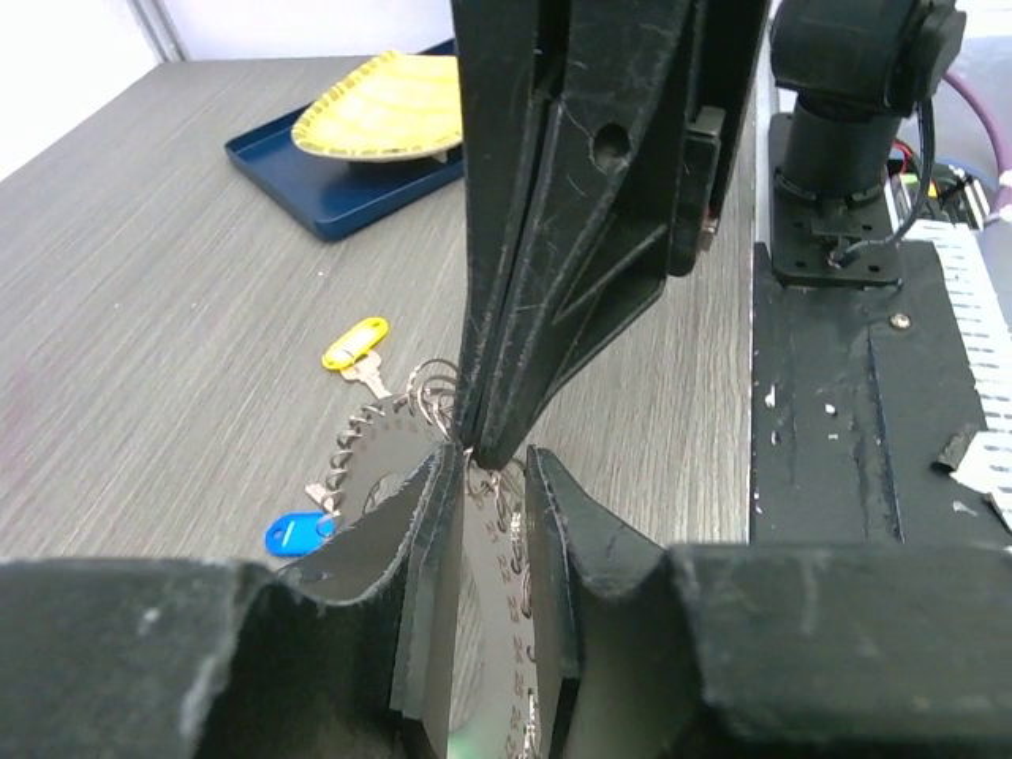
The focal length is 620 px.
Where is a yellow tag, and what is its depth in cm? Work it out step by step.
Position in the image: (370, 331)
Opposite edges: (326, 367), (384, 320)
Size in the image = sqrt((384 - 326)^2 + (367 - 320)^2) = 75 px
Physical size: about 4.7 cm
Depth = focal length * physical size / size in the image = 620 * 4.7 / 75 = 38.9 cm
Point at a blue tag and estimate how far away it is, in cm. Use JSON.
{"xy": [296, 533], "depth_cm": 29.7}
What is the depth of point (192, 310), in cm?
42.9
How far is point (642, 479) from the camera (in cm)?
29.9
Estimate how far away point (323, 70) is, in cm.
68.6
